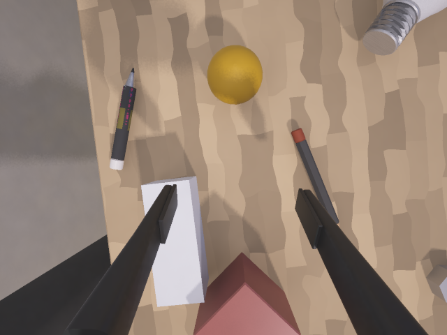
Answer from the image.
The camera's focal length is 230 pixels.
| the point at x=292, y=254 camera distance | 8.2 inches |
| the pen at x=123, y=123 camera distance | 7.8 inches |
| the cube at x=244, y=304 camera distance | 6.2 inches |
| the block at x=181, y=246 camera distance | 6.9 inches |
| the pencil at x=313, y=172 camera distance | 7.7 inches |
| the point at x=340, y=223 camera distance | 8.1 inches |
